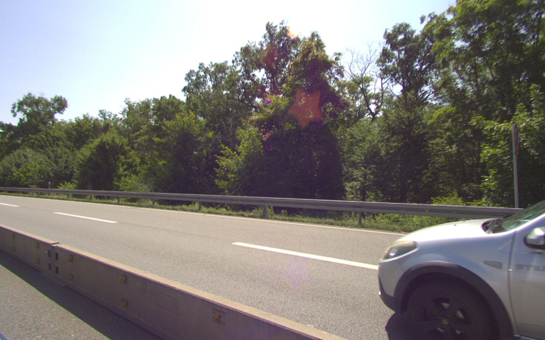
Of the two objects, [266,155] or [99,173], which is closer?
[266,155]

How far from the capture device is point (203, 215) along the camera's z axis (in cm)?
1420

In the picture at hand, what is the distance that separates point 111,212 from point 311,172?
10.7 m

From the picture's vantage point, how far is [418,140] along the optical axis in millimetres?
22223

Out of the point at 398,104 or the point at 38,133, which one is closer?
the point at 398,104

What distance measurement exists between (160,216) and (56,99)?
206 ft

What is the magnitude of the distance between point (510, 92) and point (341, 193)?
1000cm

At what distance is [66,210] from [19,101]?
60603 mm

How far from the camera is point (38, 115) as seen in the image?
63.4m

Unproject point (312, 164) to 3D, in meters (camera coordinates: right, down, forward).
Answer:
(2.48, -0.35, 20.74)

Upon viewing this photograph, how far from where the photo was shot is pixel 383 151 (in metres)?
21.7

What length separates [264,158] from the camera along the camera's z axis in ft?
60.2

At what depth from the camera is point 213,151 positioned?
28.3 m

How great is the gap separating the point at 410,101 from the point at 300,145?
438 inches

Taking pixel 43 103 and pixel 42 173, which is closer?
pixel 42 173

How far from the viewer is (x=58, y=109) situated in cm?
6583

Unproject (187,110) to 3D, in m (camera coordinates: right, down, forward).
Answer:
(-7.45, -5.07, 28.94)

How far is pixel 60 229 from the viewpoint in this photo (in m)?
10.3

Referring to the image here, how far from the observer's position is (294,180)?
62.0 feet

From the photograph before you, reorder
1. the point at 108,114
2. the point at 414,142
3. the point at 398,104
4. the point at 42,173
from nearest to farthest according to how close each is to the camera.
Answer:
the point at 414,142 < the point at 398,104 < the point at 42,173 < the point at 108,114

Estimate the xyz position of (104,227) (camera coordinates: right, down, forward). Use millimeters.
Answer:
(-5321, 1782, 10357)

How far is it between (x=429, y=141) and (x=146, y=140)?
21.4 meters

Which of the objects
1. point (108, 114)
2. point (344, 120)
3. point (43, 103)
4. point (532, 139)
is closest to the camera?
point (532, 139)
